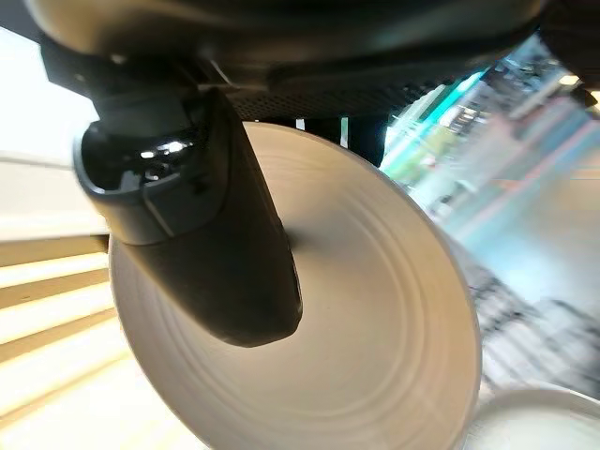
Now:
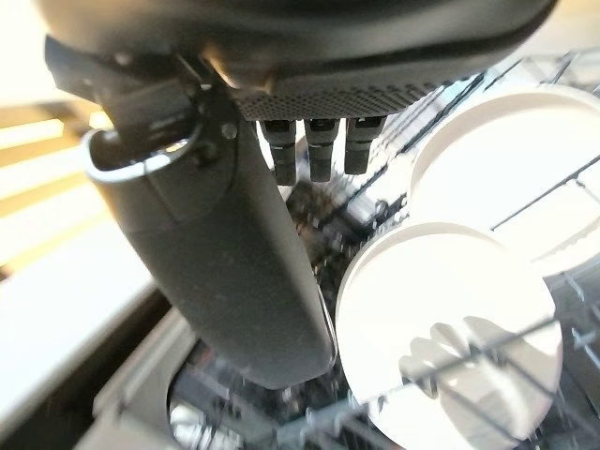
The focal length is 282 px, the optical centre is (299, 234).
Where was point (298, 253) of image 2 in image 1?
moved
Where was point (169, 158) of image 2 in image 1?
moved
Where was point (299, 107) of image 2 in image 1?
on the gripper
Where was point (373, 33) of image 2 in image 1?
on the gripper
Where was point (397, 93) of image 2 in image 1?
on the gripper
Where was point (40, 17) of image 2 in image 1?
on the gripper
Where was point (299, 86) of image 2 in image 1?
on the gripper
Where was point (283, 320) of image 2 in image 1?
on the gripper
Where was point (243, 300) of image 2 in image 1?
on the gripper
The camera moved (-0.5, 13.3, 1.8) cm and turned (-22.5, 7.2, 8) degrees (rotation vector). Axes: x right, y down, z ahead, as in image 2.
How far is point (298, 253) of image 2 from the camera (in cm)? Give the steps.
In image 1: it moved, so can't triangulate
Estimated depth ≈ 7.3 cm
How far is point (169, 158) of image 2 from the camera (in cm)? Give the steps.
In image 1: it moved, so can't triangulate
Estimated depth ≈ 4.7 cm
